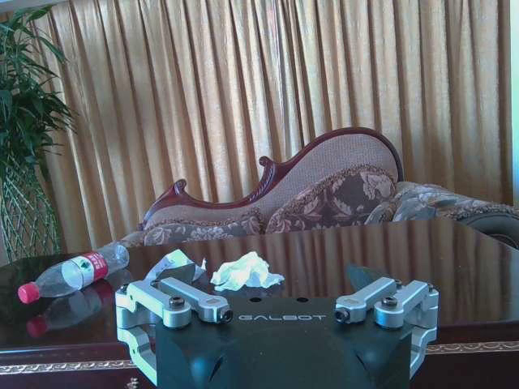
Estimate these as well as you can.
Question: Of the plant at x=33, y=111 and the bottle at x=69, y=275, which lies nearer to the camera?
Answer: bottle

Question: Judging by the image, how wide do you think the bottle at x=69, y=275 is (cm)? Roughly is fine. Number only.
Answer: 6

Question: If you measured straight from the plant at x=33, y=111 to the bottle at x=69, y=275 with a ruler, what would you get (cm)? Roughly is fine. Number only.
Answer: 179

